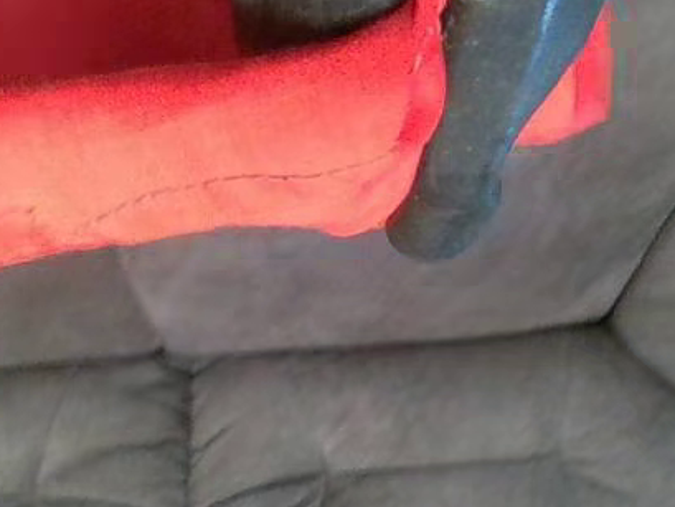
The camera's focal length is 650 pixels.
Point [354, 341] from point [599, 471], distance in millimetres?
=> about 269 millimetres
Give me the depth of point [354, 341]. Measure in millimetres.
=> about 677 millimetres
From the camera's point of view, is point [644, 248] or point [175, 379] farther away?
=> point [175, 379]
